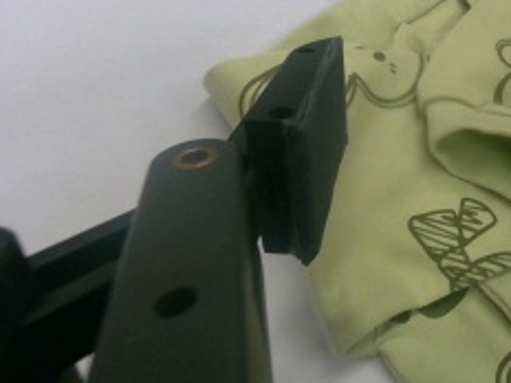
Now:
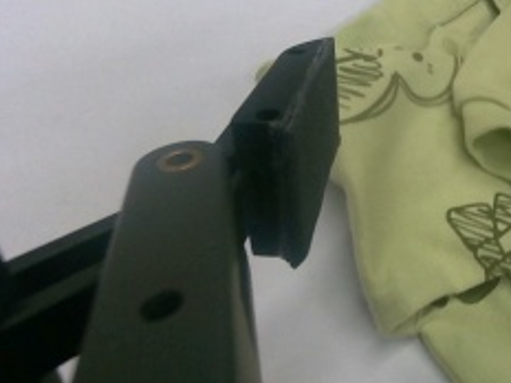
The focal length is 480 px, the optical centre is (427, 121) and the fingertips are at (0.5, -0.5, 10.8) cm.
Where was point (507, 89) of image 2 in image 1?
[475, 87]
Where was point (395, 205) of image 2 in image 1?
[352, 215]
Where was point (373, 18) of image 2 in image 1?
[333, 17]
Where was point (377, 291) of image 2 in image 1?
[329, 309]
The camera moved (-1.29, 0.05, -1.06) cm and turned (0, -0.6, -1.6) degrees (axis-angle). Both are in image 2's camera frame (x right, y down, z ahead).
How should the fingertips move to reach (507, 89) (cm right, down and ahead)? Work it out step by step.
Match in image 1: (475, 87)
Lens distortion: small
Corrected for the turn = (475, 87) rotated by (0, 0.6, 1.6) degrees = (481, 88)
Parallax in x = 481 - 507 = -26 px
Pixels from centre = 481 - 427 = 54 px
Depth = (focal length × move right - pixels from centre × move ahead) / parallax = (480 × (-1.29) - 54 × (-1.06)) / (-26) = (-619.2 - (-57.24)) / (-26) = -561.96 / (-26) = 21.6 cm
Right of the camera = (x - centre x) × depth / focal length = (507 - 427) × 21.6 / 480 = 3.6 cm
Down from the camera = (y - centre y) × depth / focal length = (89 - 121) × 21.6 / 480 = -1.4 cm
Offset = (right, down, depth) - fingertips = (3.6, -1.4, 21.6) - (0.5, -0.5, 10.8) = (3.1, -0.9, 10.8) cm
Between the fingers? no
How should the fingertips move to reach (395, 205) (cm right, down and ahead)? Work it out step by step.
Match in image 1: (352, 215)
Lens distortion: small
Corrected for the turn = (352, 215) rotated by (0, 0.6, 1.6) degrees = (355, 213)
Parallax in x = 355 - 395 = -40 px
Pixels from centre = 355 - 427 = -72 px
Depth = (focal length × move right - pixels from centre × move ahead) / parallax = (480 × (-1.29) - (-72) × (-1.06)) / (-40) = (-619.2 - 76.32) / (-40) = -695.52 / (-40) = 17.4 cm
Right of the camera = (x - centre x) × depth / focal length = (395 - 427) × 17.4 / 480 = -1.2 cm
Down from the camera = (y - centre y) × depth / focal length = (205 - 121) × 17.4 / 480 = 3.0 cm
Offset = (right, down, depth) - fingertips = (-1.2, 3.0, 17.4) - (0.5, -0.5, 10.8) = (-1.7, 3.5, 6.6) cm
Between the fingers? no
